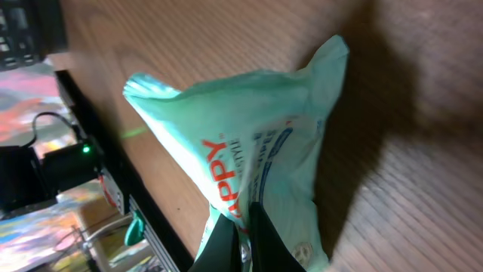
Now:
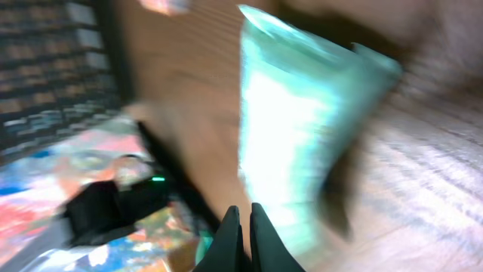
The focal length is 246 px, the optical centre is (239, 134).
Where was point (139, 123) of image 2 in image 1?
[62, 73]
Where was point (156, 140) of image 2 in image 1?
[82, 99]
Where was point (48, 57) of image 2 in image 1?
out of view
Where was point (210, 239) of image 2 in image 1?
[139, 220]
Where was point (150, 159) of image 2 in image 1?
[74, 121]
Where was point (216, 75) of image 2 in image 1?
[177, 71]
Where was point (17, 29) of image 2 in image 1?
out of view
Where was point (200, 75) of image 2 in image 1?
[156, 62]
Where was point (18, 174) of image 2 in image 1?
out of view
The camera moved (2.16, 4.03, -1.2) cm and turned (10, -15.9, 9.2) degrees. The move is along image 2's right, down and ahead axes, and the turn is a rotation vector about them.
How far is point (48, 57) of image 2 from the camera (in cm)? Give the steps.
In image 1: out of view, so can't triangulate
Depth by eye: about 36.3 cm
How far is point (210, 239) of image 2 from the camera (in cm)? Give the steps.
In image 1: (139, 220)
Lens distortion: small
With the camera's turn undone = (139, 220) rotated by (-10, 15.9, -9.2) degrees = (225, 274)
Parallax in y = 274 - 239 = 35 px
Pixels from centre = 274 - 134 = 140 px
Depth = (focal length * move down - pixels from centre * move ahead) / parallax = (246 * 4.03 - 140 * (-1.2)) / 35 = (991.38 - (-168)) / 35 = 1159.38 / 35 = 33.1 cm
